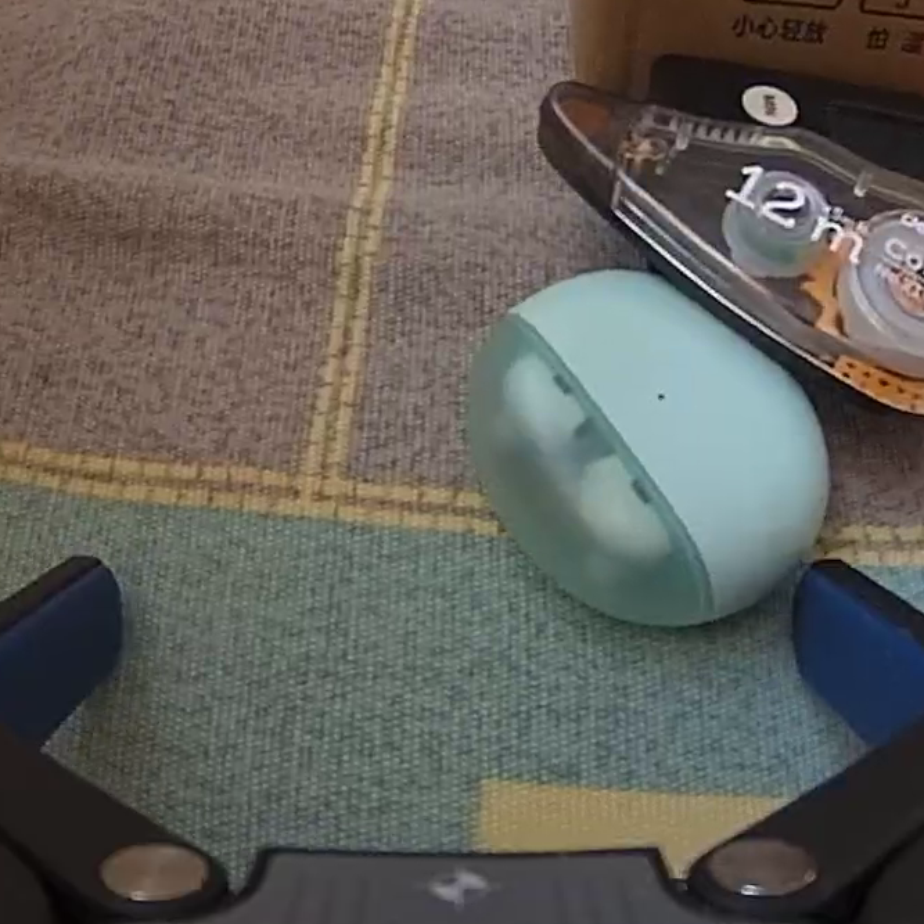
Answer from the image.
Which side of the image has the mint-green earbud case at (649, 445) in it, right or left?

Right

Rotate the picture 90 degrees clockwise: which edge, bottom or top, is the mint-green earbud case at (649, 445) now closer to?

Bottom

